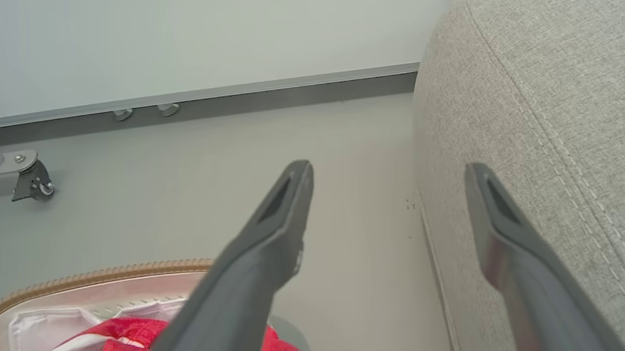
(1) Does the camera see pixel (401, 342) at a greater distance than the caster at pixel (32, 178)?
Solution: no
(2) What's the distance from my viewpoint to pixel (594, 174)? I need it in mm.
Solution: 152
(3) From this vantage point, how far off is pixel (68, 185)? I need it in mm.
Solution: 747
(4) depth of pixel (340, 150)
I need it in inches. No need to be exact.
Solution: 26
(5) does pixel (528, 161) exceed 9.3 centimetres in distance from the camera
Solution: yes
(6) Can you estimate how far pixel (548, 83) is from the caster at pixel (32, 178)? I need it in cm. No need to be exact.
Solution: 78
